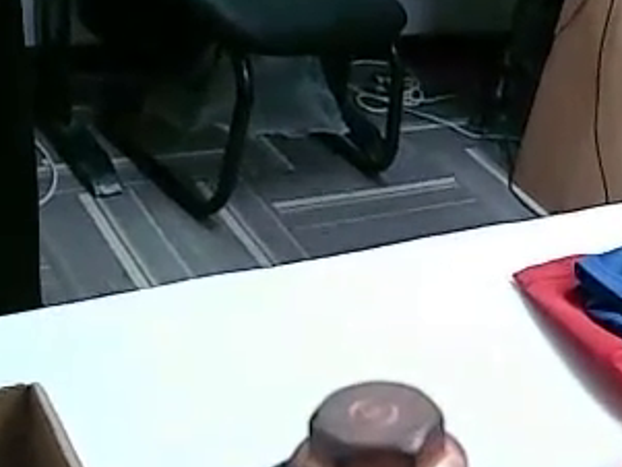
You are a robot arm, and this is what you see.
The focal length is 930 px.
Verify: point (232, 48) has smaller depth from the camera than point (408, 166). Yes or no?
yes
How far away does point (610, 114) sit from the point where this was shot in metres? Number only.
1.87
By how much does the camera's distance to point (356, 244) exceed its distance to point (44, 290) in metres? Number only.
0.24
